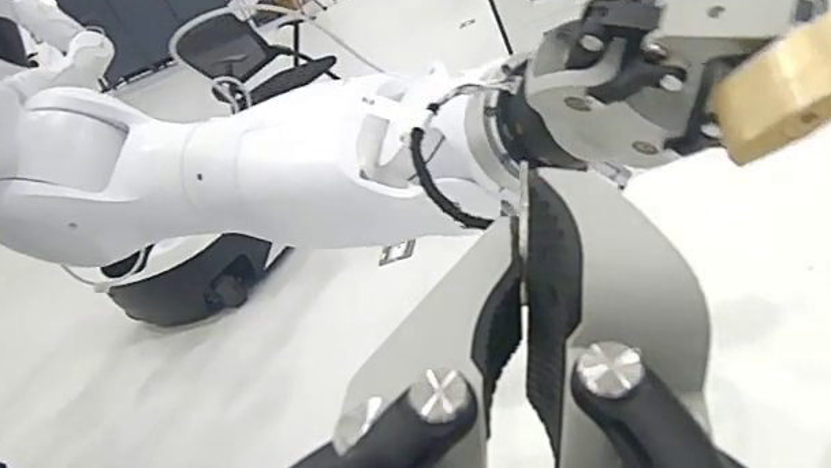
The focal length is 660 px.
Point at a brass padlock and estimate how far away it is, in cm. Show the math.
Position in the image: (811, 75)
Edge pixels: (763, 49), (812, 130)
Size in the image = √((812 - 763)² + (130 - 49)²) = 95 px
True size ≈ 2.8 cm
Distance = focal length × true size / size in the image = 660 × 2.8 / 95 = 19.5 cm
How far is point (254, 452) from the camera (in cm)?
165.9
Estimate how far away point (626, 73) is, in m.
0.240
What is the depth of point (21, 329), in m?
3.067
